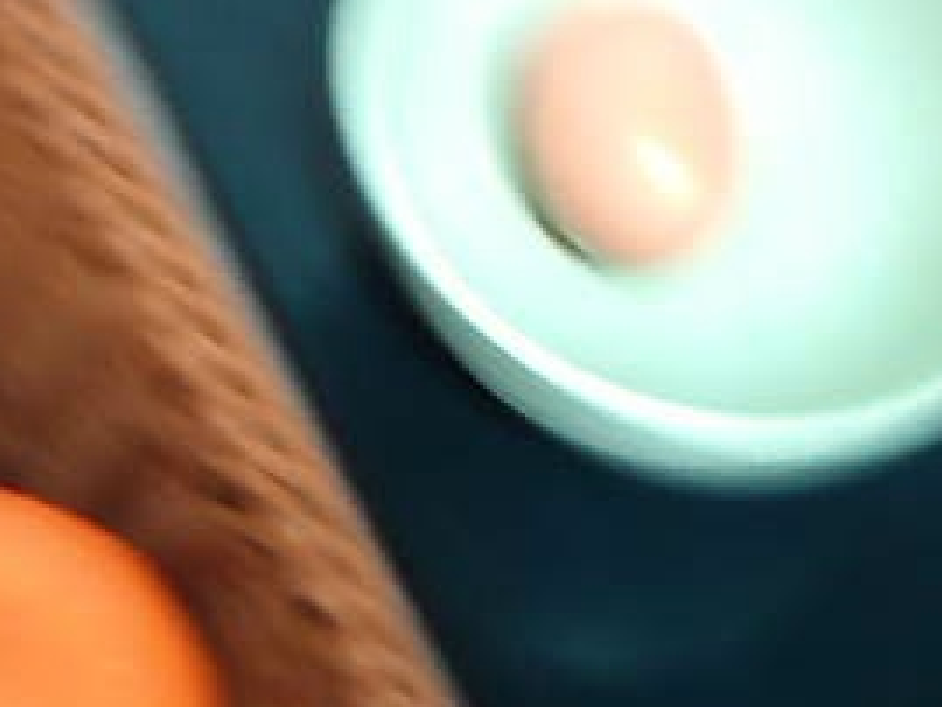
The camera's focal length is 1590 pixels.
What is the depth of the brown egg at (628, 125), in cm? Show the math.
Actual size: about 5.7 cm
Opposite edges: (628, 1), (628, 264)
Size in pixels = 264 - 1 = 263 px
Distance = focal length * actual size / size in pixels = 1590 * 5.7 / 263 = 34.5 cm
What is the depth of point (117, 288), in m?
0.257
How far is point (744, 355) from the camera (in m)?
0.328
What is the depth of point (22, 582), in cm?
22.2
